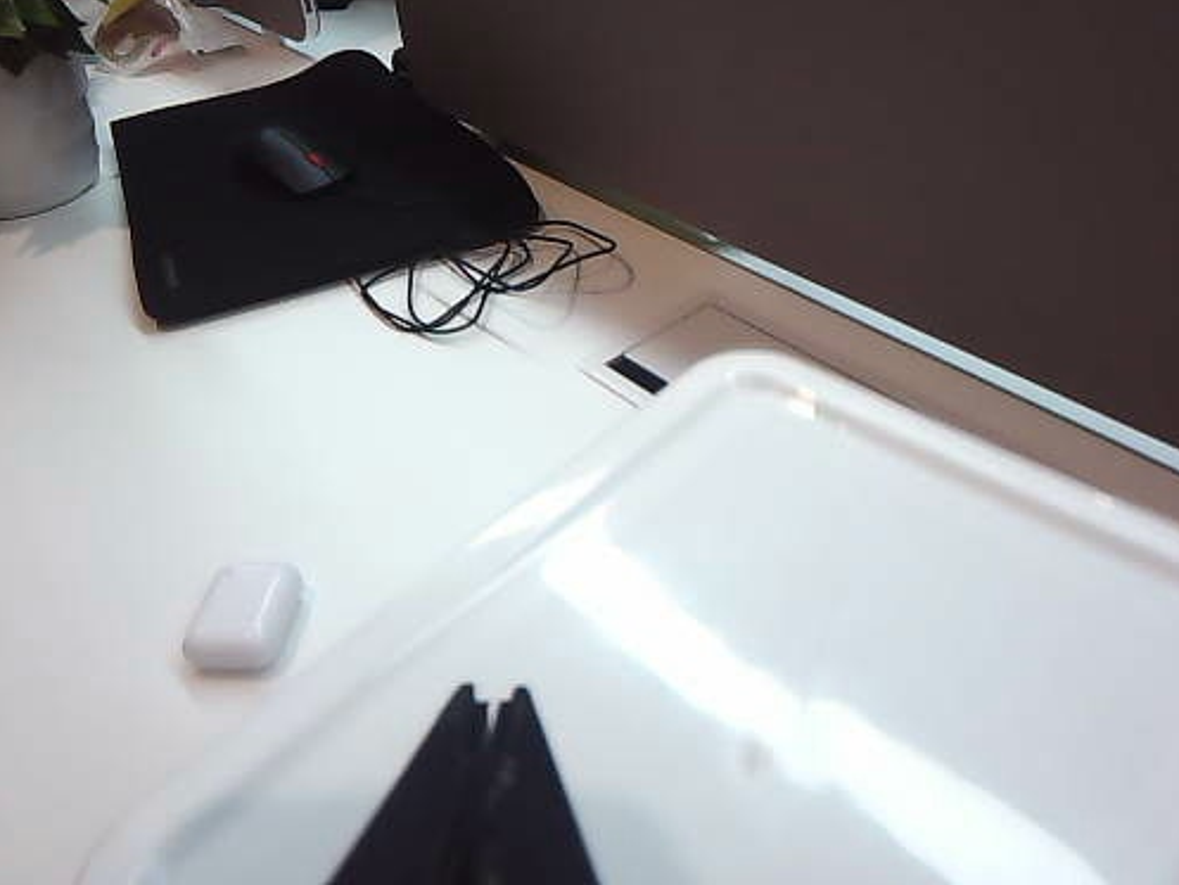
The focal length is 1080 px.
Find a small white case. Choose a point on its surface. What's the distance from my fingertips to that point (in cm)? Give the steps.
Where the fingertips would meet: at (496, 732), depth ~ 9.6 cm
Small white case: at (243, 622), depth ~ 49.2 cm
Forward = object depth - fingertip depth = 49.2 - 9.6 = 39.6 cm
Right of the fingertips ~ -15.2 cm
Down from the fingertips ~ 10.4 cm
Distance = sqrt(forward**2 + right**2 + down**2) = sqrt(39.6**2 + (-15.2)**2 + 10.4**2) = 43.7 cm
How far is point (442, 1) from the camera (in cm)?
88.0
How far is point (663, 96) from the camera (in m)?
0.72
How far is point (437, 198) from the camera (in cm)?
82.2
